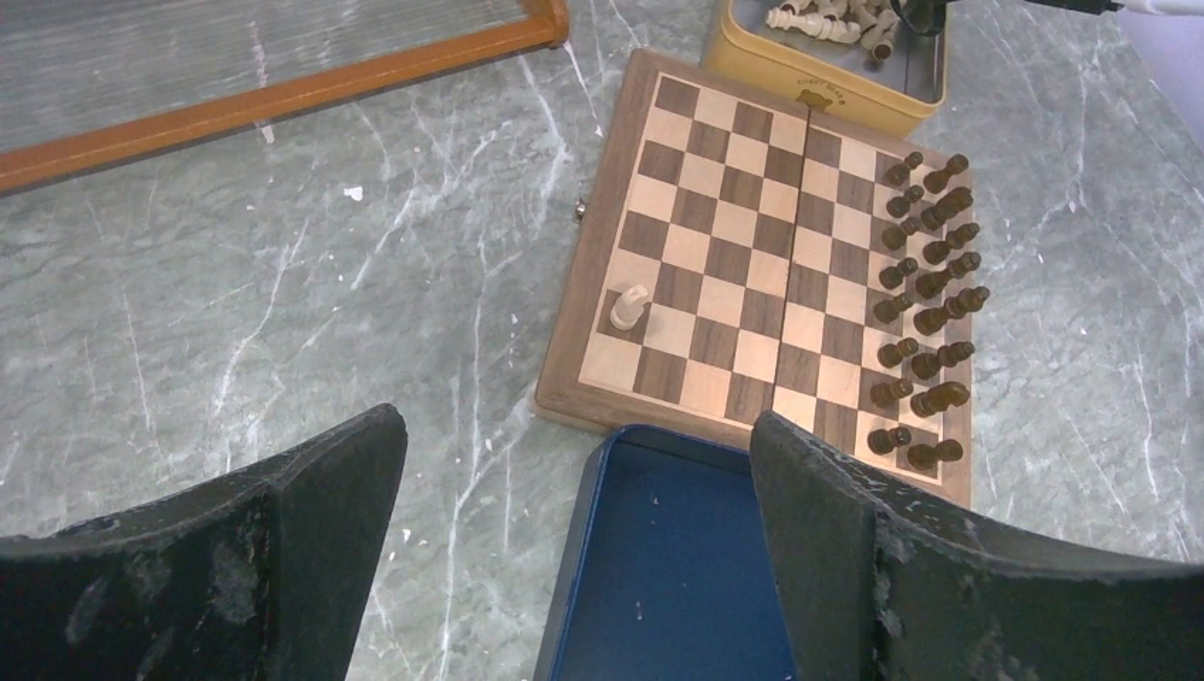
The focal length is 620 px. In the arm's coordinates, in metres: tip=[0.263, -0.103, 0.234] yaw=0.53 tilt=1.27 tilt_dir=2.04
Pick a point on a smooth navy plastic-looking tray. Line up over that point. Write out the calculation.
Smooth navy plastic-looking tray: at (666, 610)
Where the gripper would land: (510, 514)
Gap right in the picture ≈ 0.093 m
Gap up in the picture ≈ -0.051 m
Picture right, in the arm's axes = (cos(yaw), sin(yaw)) = (cos(0.53), sin(0.53)) = (0.863, 0.506)
Picture up, in the arm's axes = (-sin(yaw), cos(yaw)) = (-0.506, 0.863)
Move = gap right · picture right + gap up · picture up = 0.093 · (0.863, 0.506) + (-0.051) · (-0.506, 0.863) = (0.106, 0.003) m
Goal = tip + move = (0.263, -0.103) + (0.106, 0.003) = (0.369, -0.100) m
Distance to move = √(0.106² + 0.003²) = 0.106 m
Lined up to begin with (within 0.02 m)? 0.106 ≥ 0.02, so no
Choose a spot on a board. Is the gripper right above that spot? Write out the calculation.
Board: at (737, 219)
Where the gripper would land: (510, 514)
Gap right in the picture ≈ 0.141 m
Gap up in the picture ≈ 0.201 m
Picture right, in the arm's axes = (cos(yaw), sin(yaw)) = (cos(0.53), sin(0.53)) = (0.863, 0.506)
Picture up, in the arm's axes = (-sin(yaw), cos(yaw)) = (-0.506, 0.863)
Move = gap right · picture right + gap up · picture up = 0.141 · (0.863, 0.506) + 0.201 · (-0.506, 0.863) = (0.020, 0.245) m
Goal = tip + move = (0.263, -0.103) + (0.020, 0.245) = (0.283, 0.142) m
Distance to move = √(0.020² + 0.245²) = 0.246 m
Lined up (within 0.02 m)? 0.246 ≥ 0.02, so no
